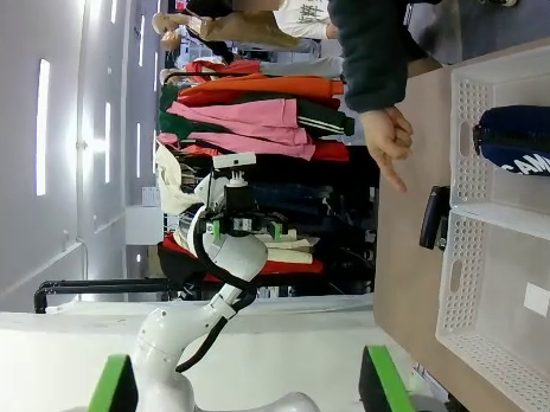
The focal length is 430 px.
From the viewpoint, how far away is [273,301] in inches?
94.92

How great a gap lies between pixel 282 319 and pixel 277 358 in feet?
0.721

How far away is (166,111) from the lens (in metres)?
1.978

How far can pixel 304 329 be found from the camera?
2.027 m

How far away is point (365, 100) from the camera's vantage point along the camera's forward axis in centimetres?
64.5

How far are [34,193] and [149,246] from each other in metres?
3.046

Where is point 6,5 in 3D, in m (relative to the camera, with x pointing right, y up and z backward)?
(-1.662, 1.319, -2.148)

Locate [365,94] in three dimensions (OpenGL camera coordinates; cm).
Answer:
(14.1, 17.3, -64.1)

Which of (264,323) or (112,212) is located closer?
(264,323)

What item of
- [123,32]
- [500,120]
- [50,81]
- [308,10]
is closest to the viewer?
[500,120]

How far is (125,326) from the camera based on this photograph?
1.963 m

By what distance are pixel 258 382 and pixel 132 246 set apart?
429.0cm

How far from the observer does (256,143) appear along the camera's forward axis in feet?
6.148

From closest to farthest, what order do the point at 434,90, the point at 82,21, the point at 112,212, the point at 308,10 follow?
the point at 434,90
the point at 308,10
the point at 82,21
the point at 112,212

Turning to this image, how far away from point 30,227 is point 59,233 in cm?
65.1

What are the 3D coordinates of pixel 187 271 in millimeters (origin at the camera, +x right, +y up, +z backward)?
(-409, -309, -1983)

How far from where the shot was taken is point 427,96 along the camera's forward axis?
0.812 metres

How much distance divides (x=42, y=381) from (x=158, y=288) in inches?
31.52

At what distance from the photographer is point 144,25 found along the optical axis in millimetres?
6316

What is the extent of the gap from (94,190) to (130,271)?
168.0cm

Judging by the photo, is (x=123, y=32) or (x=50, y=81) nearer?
(x=50, y=81)

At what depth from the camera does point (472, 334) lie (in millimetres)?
631

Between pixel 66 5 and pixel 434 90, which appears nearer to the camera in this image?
pixel 434 90
